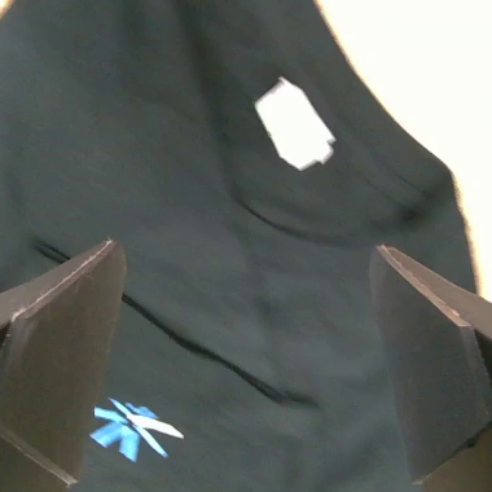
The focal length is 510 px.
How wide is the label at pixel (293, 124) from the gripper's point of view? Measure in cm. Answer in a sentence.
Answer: For the label at pixel (293, 124), the width is 2.4 cm.
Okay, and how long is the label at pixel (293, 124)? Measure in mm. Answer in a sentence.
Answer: From one end to the other, the label at pixel (293, 124) is roughly 39 mm.
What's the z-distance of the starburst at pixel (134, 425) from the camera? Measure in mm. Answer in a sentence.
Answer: From the viewpoint of this photo, the starburst at pixel (134, 425) is 294 mm away.
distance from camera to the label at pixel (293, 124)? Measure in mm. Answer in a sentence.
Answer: From the viewpoint of this photo, the label at pixel (293, 124) is 238 mm away.
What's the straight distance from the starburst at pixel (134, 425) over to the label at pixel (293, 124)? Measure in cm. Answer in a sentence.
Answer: The distance from the starburst at pixel (134, 425) to the label at pixel (293, 124) is 19.7 cm.
